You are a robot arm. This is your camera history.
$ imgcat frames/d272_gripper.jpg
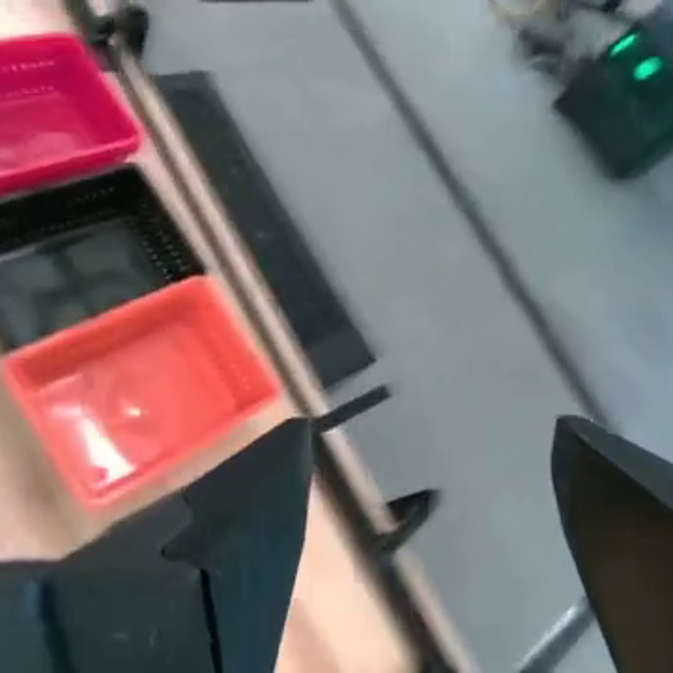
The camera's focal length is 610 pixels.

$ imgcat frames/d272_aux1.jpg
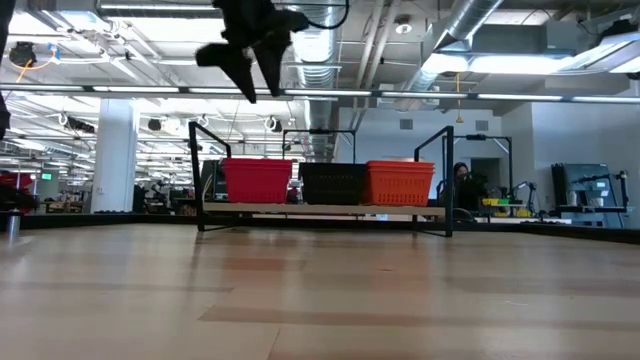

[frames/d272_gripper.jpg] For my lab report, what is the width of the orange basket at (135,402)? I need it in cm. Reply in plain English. I'd put it at 15.5 cm.
